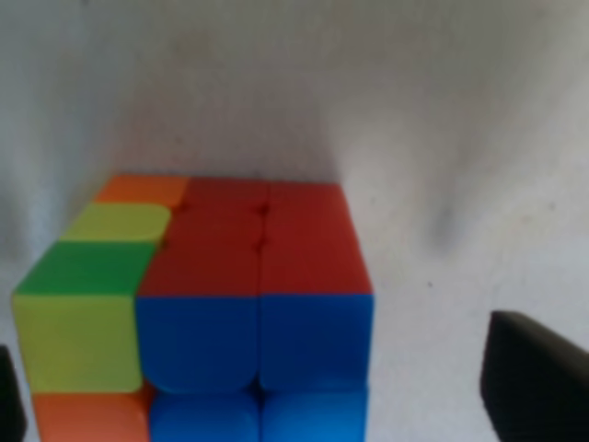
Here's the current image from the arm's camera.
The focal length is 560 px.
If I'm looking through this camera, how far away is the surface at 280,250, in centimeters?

about 10.7 cm

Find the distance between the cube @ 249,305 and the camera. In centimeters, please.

about 9.4 cm

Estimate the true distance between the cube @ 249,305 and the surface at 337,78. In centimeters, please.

about 6.7 cm

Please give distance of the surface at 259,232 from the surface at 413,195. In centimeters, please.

about 5.2 cm

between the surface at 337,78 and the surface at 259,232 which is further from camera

the surface at 337,78

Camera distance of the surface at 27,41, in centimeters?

about 12.9 cm

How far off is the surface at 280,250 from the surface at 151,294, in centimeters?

about 2.6 cm

